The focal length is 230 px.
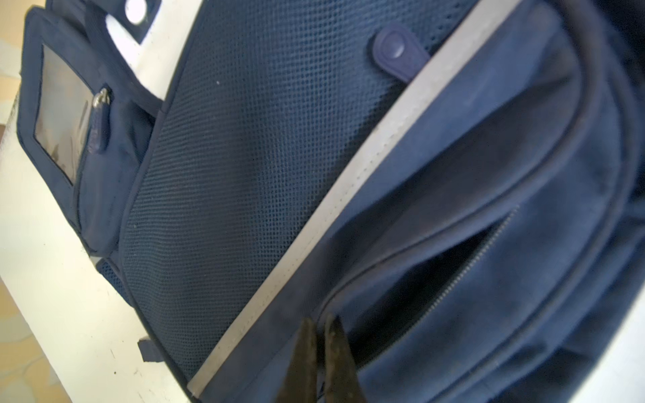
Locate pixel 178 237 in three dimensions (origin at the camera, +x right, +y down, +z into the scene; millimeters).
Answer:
(-85, 20, 132)

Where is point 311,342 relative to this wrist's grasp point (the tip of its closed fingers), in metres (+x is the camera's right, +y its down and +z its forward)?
(-0.003, -0.006, -0.018)

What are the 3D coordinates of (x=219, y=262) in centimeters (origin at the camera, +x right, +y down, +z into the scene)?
(-5.7, 3.2, 12.4)

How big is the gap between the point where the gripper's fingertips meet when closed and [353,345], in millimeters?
18

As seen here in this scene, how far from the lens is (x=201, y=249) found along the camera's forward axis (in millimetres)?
127

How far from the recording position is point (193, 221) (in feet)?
0.416

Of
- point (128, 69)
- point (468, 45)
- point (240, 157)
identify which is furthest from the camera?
point (128, 69)

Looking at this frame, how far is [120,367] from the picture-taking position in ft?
0.997

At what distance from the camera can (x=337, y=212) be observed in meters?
0.096

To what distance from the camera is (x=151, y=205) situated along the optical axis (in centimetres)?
13.8

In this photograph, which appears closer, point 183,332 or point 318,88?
point 318,88

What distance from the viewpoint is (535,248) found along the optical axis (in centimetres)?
6.8

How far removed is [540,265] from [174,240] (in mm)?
168

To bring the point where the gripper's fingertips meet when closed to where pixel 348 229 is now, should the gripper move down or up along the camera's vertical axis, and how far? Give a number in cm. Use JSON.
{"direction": "up", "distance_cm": 4.0}

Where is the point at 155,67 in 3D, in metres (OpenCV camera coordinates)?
(-0.102, -0.077, 0.137)

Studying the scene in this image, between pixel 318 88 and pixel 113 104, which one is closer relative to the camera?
pixel 318 88

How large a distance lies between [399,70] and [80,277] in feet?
1.529

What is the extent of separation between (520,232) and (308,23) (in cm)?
9.4

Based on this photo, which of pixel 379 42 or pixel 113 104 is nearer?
pixel 379 42

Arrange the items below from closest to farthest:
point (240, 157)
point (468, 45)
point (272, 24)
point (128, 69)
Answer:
1. point (468, 45)
2. point (272, 24)
3. point (240, 157)
4. point (128, 69)

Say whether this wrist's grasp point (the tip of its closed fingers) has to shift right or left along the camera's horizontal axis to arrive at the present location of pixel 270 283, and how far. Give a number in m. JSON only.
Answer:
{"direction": "left", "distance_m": 0.026}

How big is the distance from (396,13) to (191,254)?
14.3 cm

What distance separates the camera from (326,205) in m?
0.097

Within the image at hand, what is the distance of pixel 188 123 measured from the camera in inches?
4.59

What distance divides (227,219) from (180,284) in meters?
0.057

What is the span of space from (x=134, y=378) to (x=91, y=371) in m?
0.100

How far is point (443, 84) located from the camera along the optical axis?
0.215ft
